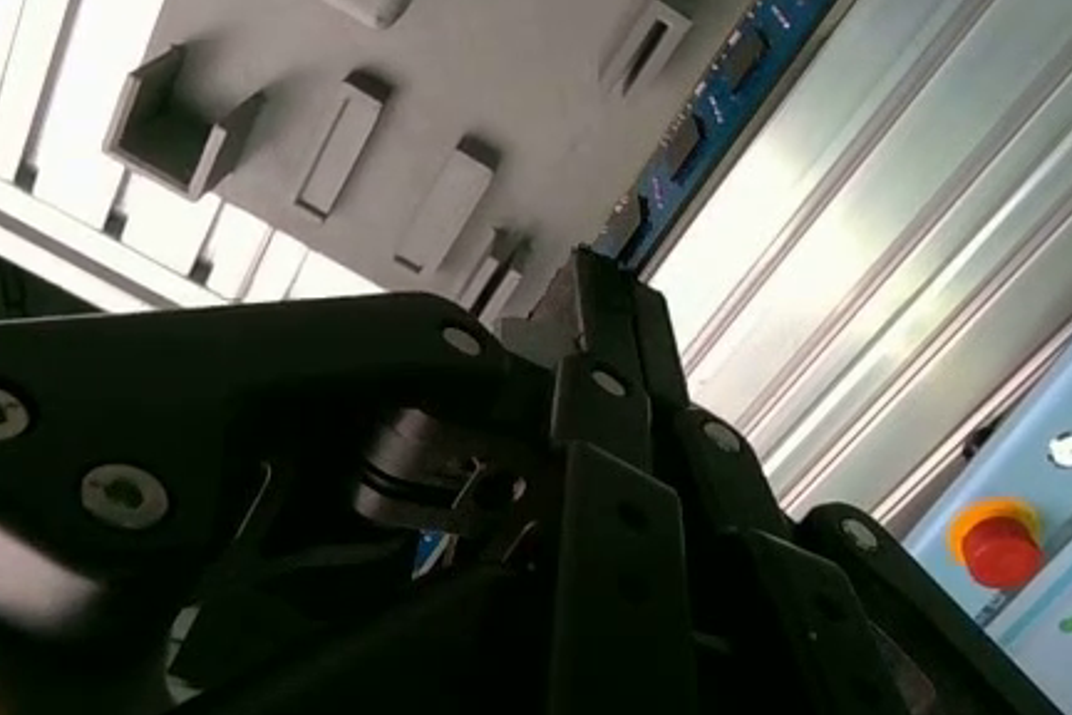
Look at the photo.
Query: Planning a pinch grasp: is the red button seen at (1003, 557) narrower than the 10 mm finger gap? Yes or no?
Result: no
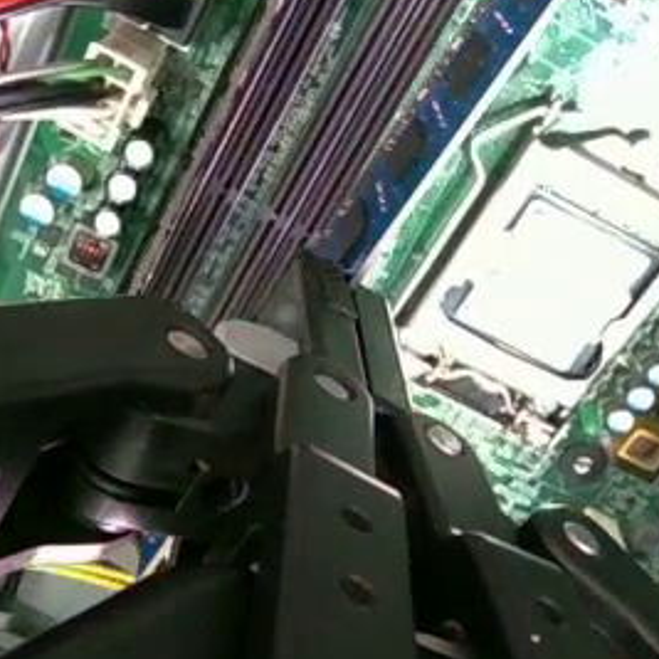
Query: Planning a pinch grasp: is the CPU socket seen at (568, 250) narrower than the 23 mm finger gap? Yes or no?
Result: no
